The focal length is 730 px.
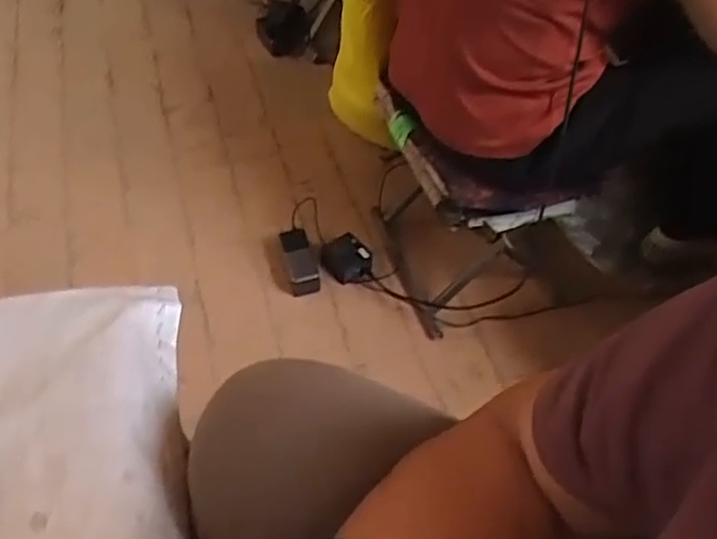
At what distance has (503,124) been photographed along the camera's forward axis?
1038 millimetres

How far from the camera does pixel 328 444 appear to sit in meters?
0.526

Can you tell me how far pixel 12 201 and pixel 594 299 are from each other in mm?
1179

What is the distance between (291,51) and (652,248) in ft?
3.306

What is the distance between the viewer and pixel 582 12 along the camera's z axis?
947 mm

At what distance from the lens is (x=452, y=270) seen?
1356mm

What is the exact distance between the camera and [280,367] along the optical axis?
1.743 ft

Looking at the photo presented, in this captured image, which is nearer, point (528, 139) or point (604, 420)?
point (604, 420)

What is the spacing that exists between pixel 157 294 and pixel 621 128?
0.705 meters

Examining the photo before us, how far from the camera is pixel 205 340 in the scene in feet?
4.271

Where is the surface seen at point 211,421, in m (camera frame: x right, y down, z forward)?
(-0.103, 0.106, 0.512)

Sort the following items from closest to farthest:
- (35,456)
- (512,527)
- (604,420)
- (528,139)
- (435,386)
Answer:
(604,420) → (512,527) → (35,456) → (528,139) → (435,386)

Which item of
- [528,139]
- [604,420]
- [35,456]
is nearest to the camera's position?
[604,420]

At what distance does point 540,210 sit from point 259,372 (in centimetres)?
71.9

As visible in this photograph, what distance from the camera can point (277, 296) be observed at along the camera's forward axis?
1320 millimetres

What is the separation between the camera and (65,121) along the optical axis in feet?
5.281

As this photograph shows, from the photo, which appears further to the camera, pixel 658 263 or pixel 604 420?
pixel 658 263

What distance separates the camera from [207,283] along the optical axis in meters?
1.364

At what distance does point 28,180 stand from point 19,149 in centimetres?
7.3

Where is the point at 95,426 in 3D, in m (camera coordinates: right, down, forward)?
(-0.183, 0.109, 0.509)

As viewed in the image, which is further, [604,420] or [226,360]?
[226,360]

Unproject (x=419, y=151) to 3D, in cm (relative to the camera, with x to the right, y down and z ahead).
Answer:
(9.8, -19.1, 118.4)

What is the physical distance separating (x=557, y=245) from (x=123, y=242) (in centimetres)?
78.0
